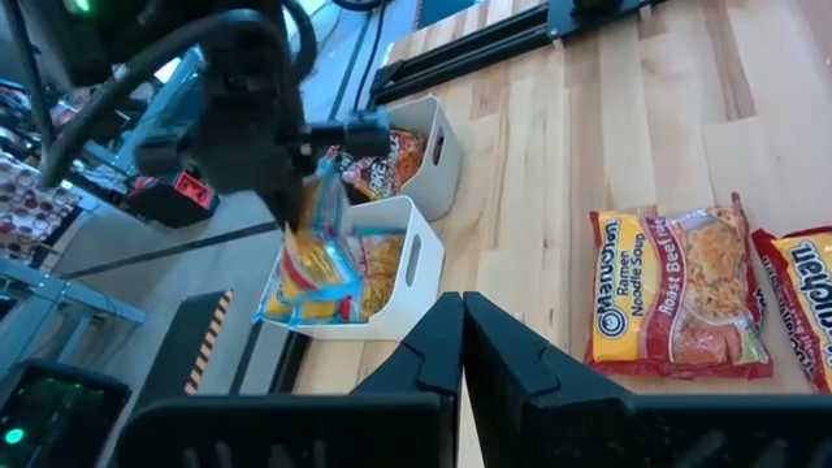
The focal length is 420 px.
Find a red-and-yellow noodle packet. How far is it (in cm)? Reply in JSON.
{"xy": [677, 300], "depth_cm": 30.8}
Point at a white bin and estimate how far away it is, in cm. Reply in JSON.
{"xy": [417, 116], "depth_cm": 55.4}
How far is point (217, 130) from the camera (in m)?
0.26
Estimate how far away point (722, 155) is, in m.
0.38
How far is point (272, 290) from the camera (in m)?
0.48
